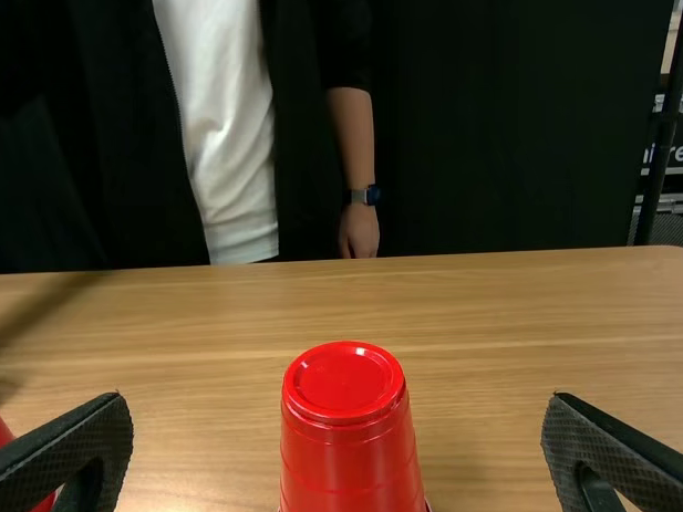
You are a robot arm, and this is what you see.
Prompt: Is the camera closer to the spot at 637,254 than to the spot at 390,477?
Response: no

Prompt: For this image, determine the depth of the spot at 173,484. I need it in centimeters. Round it. Write numbers in words.
Response: twenty-nine centimetres

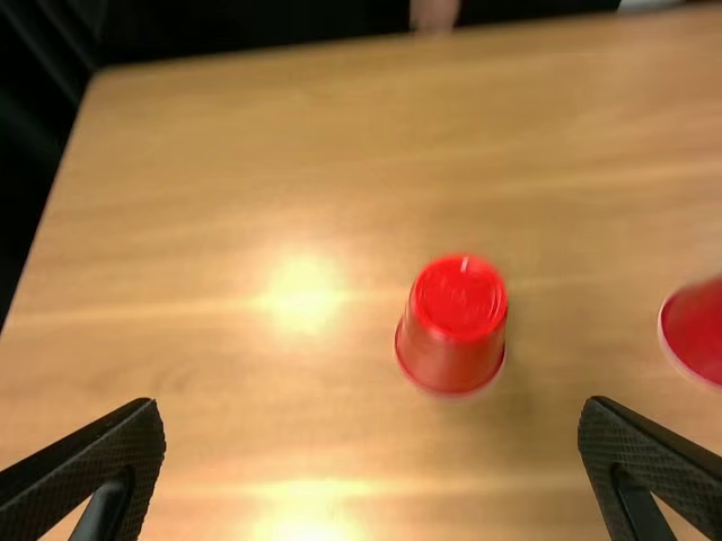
Prompt: Is the camera closer to the spot at 192,141 than to the spot at 499,310?
Response: no

Prompt: For this image, determine the depth of the spot at 667,184. I need it in centimeters. Round it. Write numbers in words.
Response: forty-three centimetres

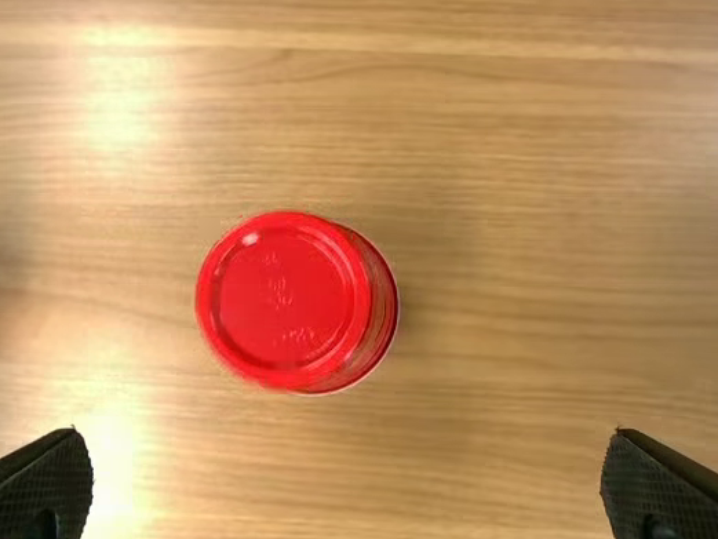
Prompt: For this image, determine the depth of the spot at 225,222. I need it in centimeters. Round it. Write numbers in words.
Response: thirty centimetres

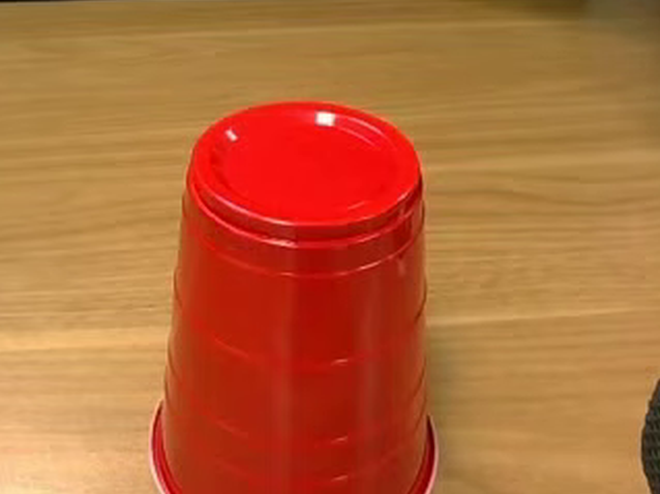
Prompt: For this image, determine the depth of the spot at 642,207. I need it in centimeters. Round it. Write numbers in words.
Response: forty centimetres

